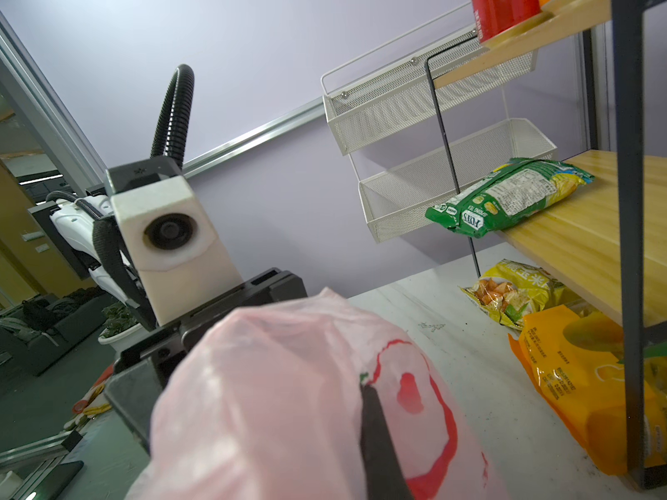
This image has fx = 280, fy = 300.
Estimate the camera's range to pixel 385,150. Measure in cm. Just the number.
58.7
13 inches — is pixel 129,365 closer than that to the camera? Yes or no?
Yes.
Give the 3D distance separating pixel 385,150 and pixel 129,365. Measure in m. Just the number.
0.546
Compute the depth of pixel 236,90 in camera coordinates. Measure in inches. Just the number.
23.1
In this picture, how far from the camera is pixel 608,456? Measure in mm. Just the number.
221
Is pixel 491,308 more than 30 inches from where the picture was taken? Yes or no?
No.
